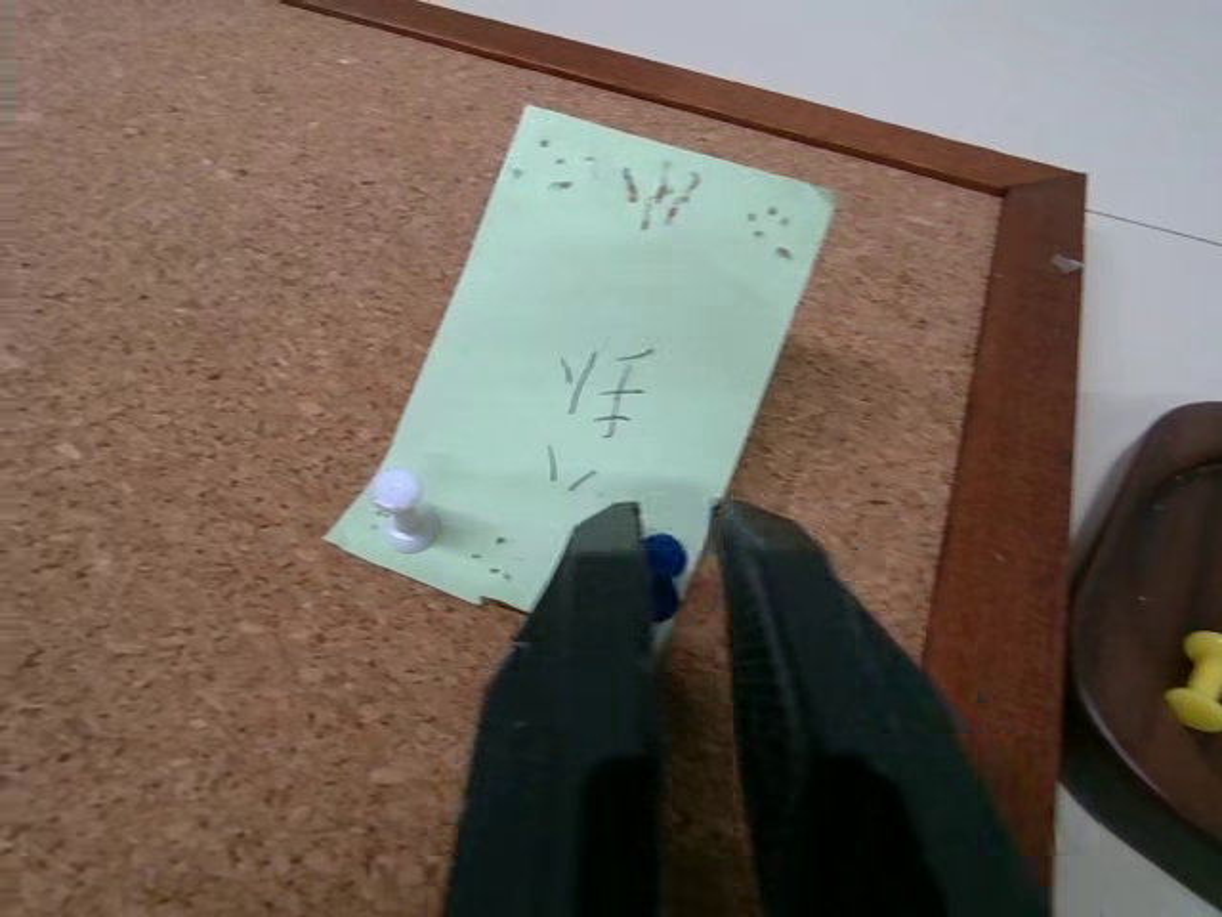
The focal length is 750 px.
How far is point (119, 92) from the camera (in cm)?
18.0
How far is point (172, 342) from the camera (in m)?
0.13
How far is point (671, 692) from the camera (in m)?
0.10
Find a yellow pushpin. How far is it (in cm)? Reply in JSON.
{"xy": [1194, 702], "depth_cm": 10.0}
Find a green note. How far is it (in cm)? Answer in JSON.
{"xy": [608, 342], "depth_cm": 11.6}
